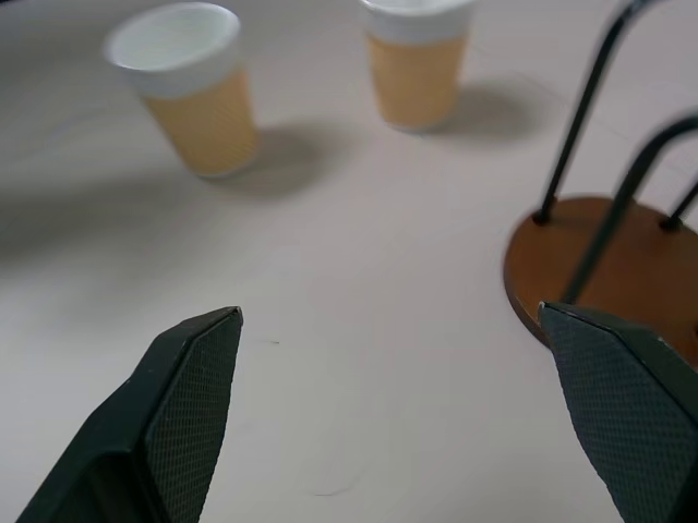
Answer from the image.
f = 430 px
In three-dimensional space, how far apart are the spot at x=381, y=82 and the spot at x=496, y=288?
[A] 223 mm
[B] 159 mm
B
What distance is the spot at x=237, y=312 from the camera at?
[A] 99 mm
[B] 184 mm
A
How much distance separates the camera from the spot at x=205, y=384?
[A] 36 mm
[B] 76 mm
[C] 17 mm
B
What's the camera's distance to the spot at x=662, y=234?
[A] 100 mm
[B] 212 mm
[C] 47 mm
B
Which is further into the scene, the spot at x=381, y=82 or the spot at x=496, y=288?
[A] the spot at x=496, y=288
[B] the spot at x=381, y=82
B
